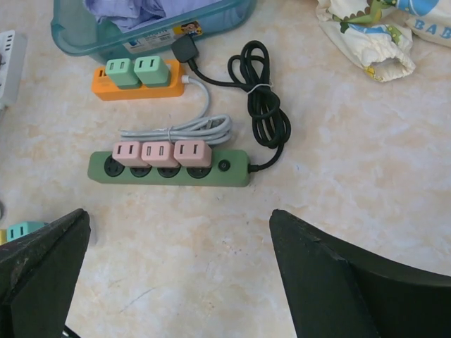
<question>Which side edge of the image, left or right, would the white power strip @ (10, 45) reach first if pushed sideways along the shortest route out?</question>
<answer>left</answer>
<question>After swapping the positions of the adjacent teal plug @ (151, 68) and the socket @ (227, 174) in an editor, which side of the socket @ (227, 174) is the adjacent teal plug @ (151, 68) on, right or left?</question>
<answer>right</answer>
<question>If you widened the canvas to add room next to the adjacent teal plug @ (151, 68) on the side away from the socket @ (227, 174), which edge would you extend, left or right?</question>
<answer>left</answer>
<question>With fake shallow focus locked on the nearest part of the scene, which of the white power strip @ (10, 45) or the socket @ (227, 174) would look crisper?</question>
<answer>the socket</answer>
<question>If you cropped rows off the bottom of the photo one at a time, which of the socket @ (227, 174) or the adjacent teal plug @ (151, 68) would disappear first?</question>
<answer>the socket</answer>
<question>After applying np.flipud to the image, which would appear lower, the white power strip @ (10, 45) or the socket @ (227, 174)?</question>
<answer>the white power strip</answer>
